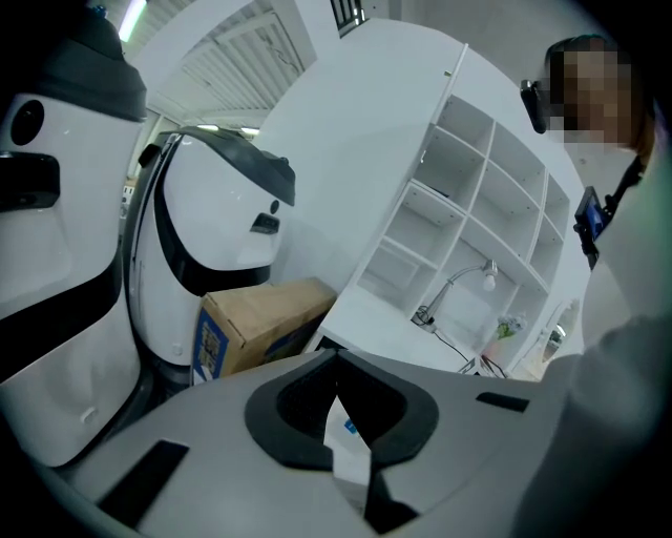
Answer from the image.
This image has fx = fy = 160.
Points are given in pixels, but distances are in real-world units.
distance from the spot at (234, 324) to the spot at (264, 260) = 40 cm
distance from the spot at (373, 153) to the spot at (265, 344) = 101 cm
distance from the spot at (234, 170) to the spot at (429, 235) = 87 cm
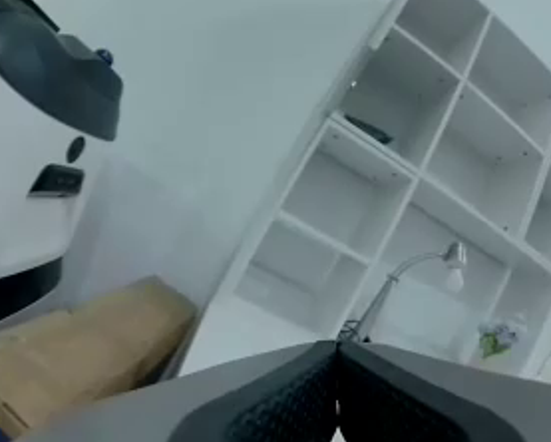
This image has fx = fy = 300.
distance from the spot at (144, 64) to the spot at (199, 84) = 20 cm
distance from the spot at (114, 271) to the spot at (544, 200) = 155 cm
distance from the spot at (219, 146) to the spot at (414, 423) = 88 cm
